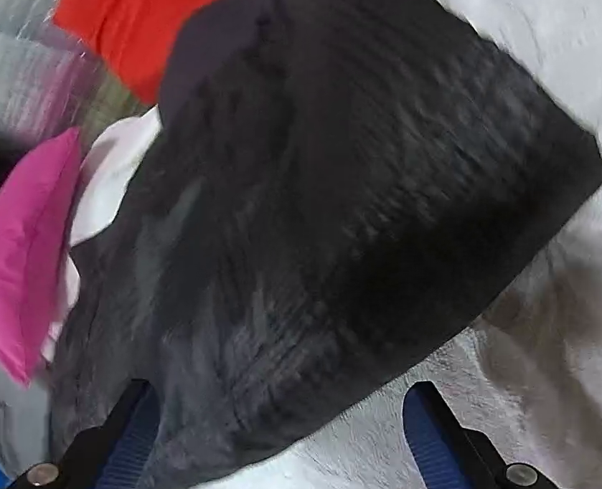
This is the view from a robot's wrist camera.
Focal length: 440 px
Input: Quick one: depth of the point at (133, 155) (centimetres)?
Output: 60.3 cm.
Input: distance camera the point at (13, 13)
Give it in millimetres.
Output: 708 mm.
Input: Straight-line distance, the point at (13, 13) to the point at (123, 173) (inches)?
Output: 21.8 in.
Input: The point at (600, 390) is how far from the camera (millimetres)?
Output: 103 mm.
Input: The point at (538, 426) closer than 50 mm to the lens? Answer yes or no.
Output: No.
